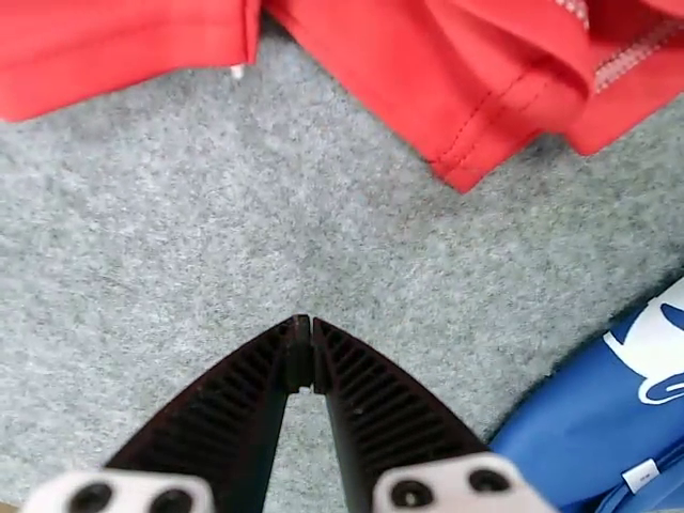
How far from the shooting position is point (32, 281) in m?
0.178

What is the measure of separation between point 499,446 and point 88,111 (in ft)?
0.663

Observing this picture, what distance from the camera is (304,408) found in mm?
217

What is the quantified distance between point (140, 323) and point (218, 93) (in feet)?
0.317

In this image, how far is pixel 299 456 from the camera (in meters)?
0.234

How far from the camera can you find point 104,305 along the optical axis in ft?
0.606

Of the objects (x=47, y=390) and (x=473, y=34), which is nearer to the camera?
(x=473, y=34)

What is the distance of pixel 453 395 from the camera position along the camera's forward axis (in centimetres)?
21.2

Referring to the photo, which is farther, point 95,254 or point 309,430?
point 309,430

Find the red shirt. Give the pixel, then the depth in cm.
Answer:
(426, 64), 13.1 cm

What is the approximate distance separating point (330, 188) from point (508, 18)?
73mm

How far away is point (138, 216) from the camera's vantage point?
0.165 metres

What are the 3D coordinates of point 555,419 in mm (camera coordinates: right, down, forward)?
(89, 66, 193)

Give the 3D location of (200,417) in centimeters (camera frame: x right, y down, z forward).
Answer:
(-2.5, 3.1, 9.3)

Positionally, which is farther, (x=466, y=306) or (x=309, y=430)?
(x=309, y=430)

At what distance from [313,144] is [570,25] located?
0.247 feet

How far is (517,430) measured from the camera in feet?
0.663

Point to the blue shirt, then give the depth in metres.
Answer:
(608, 406), 0.182 metres

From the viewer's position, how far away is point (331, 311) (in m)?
0.188
